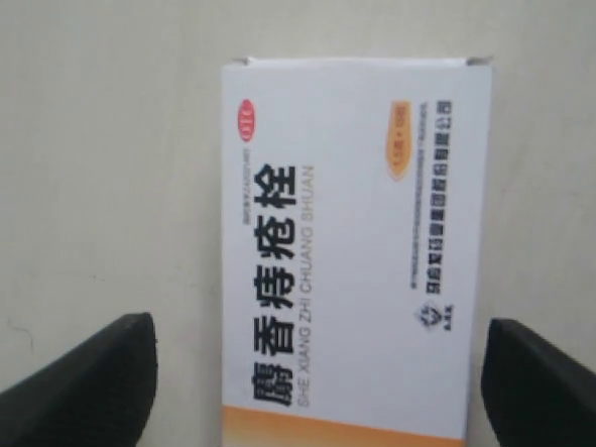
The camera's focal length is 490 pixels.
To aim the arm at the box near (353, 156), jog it 1cm right and 5cm up.
